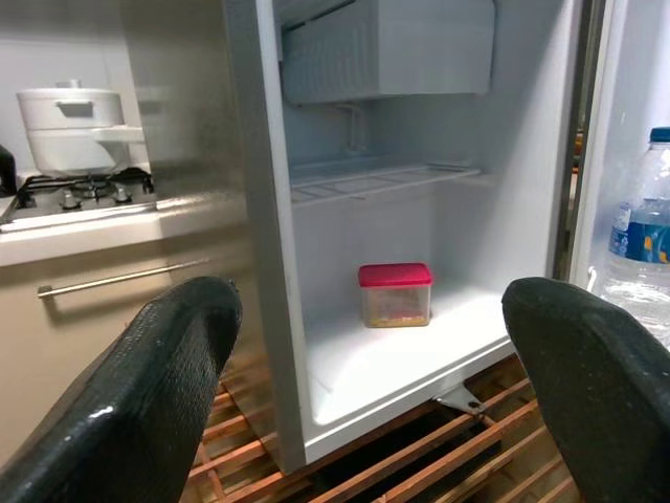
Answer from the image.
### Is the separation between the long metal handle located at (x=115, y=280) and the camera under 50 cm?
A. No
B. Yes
A. No

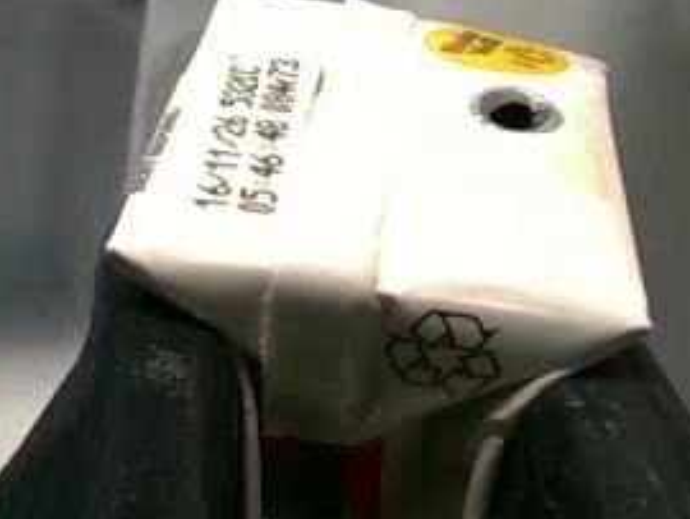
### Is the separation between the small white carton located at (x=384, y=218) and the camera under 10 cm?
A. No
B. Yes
B. Yes

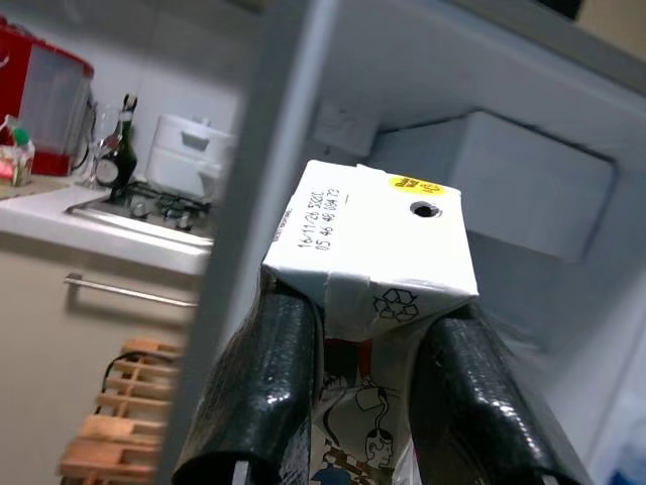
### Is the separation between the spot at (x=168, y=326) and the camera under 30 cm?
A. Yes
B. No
B. No

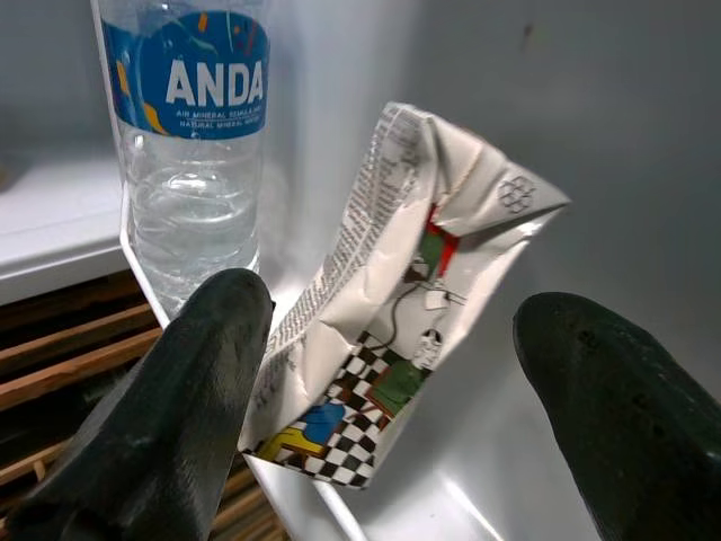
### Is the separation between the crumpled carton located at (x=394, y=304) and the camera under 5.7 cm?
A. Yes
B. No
B. No

